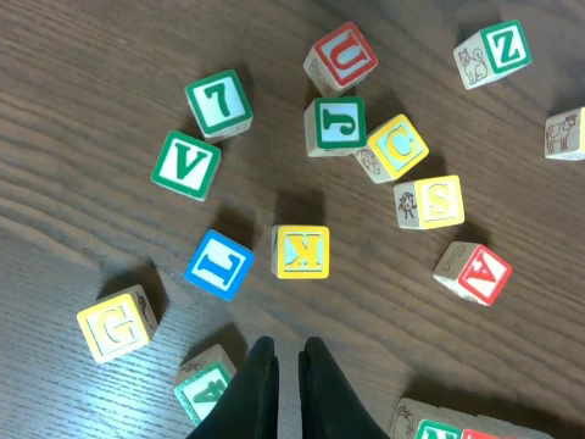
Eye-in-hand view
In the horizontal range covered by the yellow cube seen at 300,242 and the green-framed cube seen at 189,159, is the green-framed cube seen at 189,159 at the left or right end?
Left

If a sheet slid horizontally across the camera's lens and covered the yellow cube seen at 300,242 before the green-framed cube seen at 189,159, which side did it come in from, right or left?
Right

